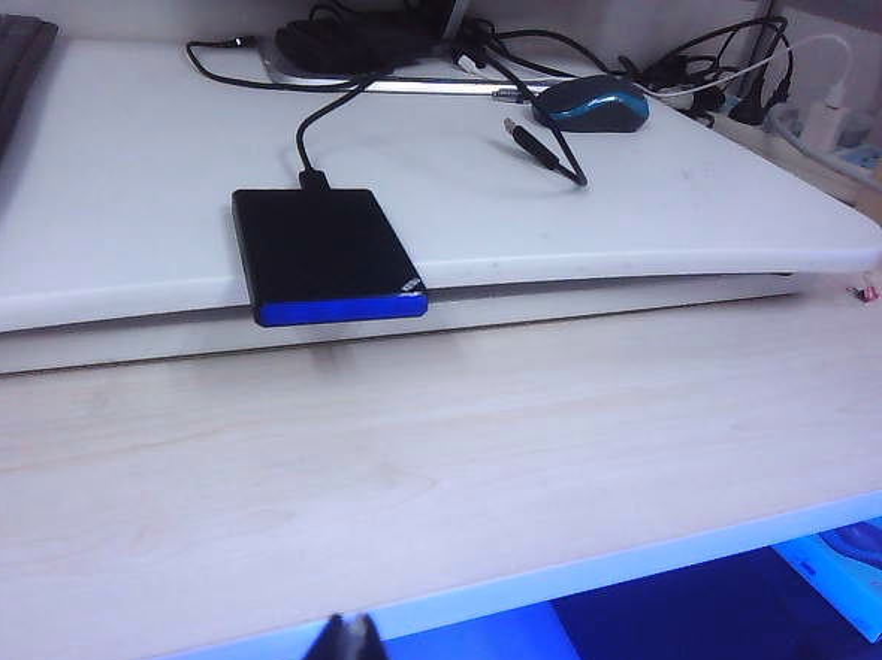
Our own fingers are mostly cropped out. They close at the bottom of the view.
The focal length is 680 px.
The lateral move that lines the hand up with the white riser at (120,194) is 15.4 centimetres left.
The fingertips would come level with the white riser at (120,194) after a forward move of 30.1 centimetres.
